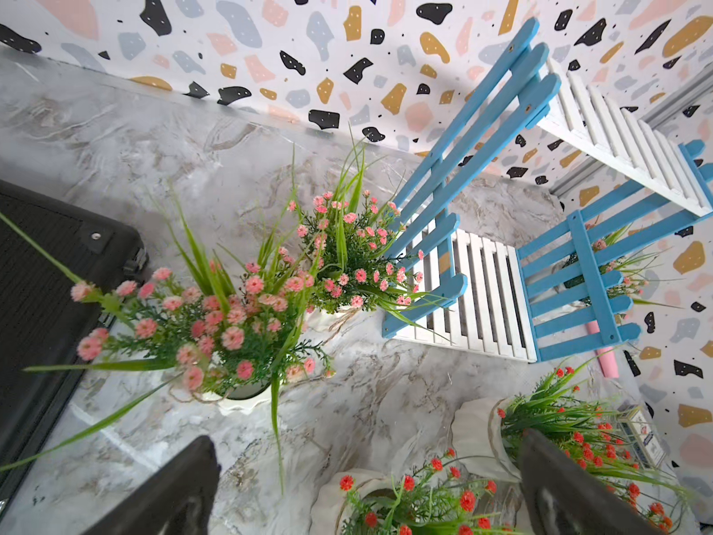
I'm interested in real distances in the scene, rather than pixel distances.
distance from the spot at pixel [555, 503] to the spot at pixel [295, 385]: 31cm
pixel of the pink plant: [214, 323]
